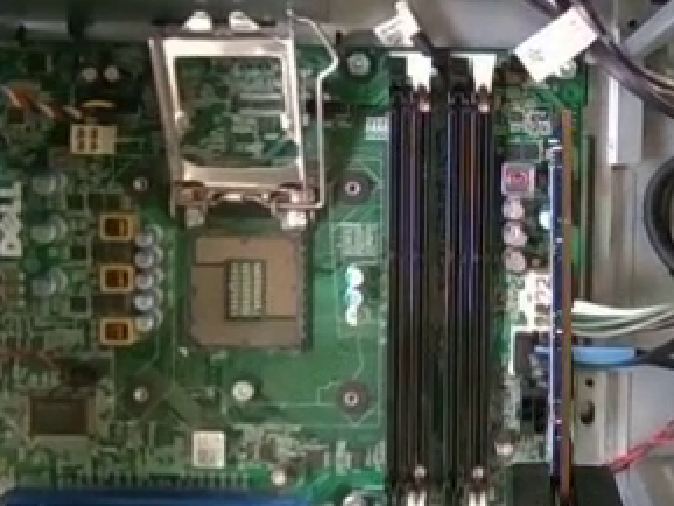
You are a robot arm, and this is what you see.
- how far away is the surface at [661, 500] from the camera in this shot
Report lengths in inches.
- 12 inches
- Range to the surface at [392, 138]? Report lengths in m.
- 0.32 meters
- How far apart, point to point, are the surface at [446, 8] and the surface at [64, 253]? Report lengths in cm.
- 16 centimeters
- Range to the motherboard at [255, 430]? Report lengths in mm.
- 343 millimeters
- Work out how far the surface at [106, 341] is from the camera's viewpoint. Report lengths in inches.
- 13 inches
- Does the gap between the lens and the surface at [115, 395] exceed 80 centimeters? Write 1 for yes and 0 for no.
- 0
